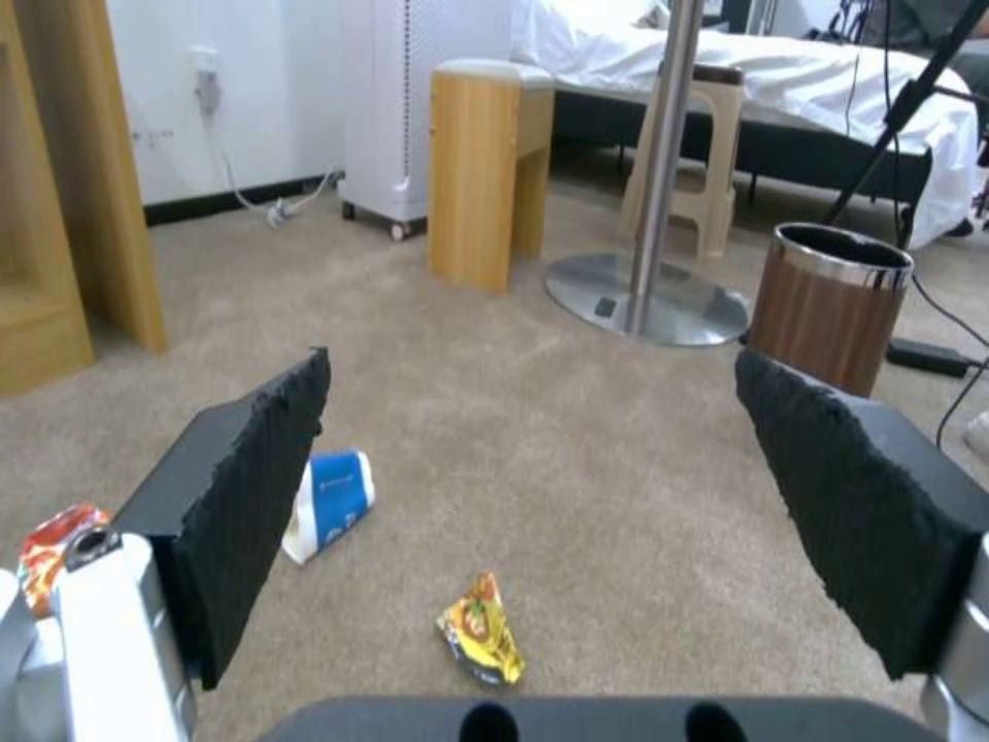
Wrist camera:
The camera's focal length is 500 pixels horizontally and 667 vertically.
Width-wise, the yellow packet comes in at 6.3 cm.
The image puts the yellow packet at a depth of 52.9 cm.
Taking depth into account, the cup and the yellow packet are 22.6 cm apart.
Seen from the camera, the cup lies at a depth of 61.6 cm.
